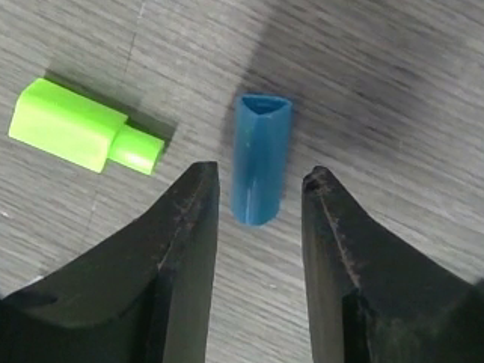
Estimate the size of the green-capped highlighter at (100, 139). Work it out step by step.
True size: about 3.5 cm
Edges: (16, 102), (154, 164)
Apparent size = sqrt((154 - 16)^2 + (164 - 102)^2) = 151 px
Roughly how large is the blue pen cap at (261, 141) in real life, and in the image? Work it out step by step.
True size: about 3.2 cm
Edges: (258, 225), (264, 96)
Apparent size = sqrt((264 - 258)^2 + (225 - 96)^2) = 129 px
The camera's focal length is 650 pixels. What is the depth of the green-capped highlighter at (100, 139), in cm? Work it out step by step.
Depth = focal length * true size / apparent size = 650 * 3.5 / 151 = 15.1 cm
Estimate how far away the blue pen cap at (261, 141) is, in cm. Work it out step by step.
Depth = focal length * true size / apparent size = 650 * 3.2 / 129 = 16.1 cm
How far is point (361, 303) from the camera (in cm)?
7.1
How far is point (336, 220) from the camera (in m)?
0.106
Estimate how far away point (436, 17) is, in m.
0.144
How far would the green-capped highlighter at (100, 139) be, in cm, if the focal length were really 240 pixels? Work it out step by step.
Depth = focal length * true size / apparent size = 240 * 3.5 / 151 = 5.6 cm
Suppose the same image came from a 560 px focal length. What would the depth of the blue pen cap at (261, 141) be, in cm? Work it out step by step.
Depth = focal length * true size / apparent size = 560 * 3.2 / 129 = 13.9 cm
